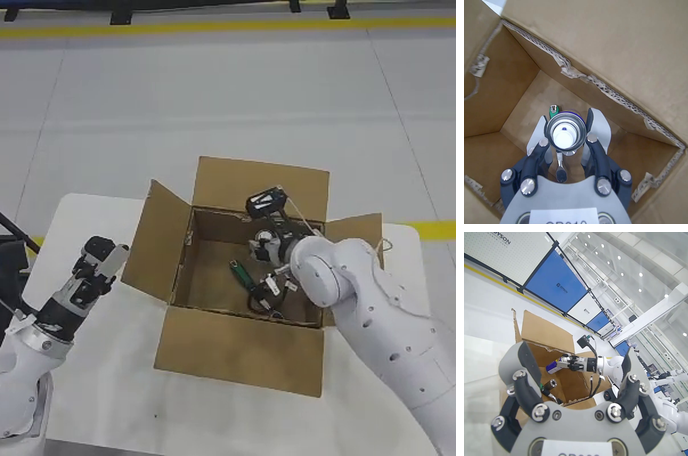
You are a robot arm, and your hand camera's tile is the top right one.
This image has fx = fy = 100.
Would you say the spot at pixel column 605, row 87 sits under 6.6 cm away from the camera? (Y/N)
N.
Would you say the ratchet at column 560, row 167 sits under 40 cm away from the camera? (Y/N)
Y.
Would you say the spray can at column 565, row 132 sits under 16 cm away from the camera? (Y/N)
Y.
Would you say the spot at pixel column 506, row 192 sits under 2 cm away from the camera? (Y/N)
N.
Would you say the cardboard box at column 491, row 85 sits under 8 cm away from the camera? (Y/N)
N.
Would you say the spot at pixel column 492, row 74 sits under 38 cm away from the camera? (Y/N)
Y.
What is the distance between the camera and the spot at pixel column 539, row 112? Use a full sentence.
The camera sees the spot at pixel column 539, row 112 at a depth of 28.1 cm.
